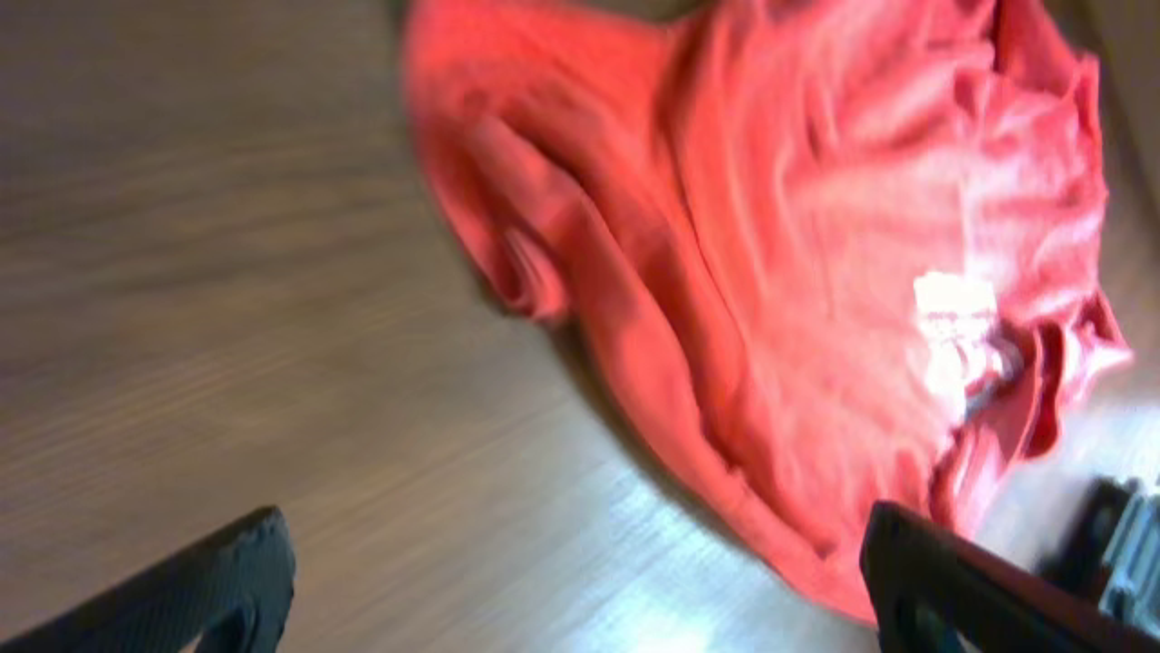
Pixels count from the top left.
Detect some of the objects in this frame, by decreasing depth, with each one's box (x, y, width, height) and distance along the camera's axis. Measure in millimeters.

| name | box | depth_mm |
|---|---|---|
| black plastic object | [1046, 479, 114, 159] | 362 |
| red cloth | [406, 0, 723, 620] | 270 |

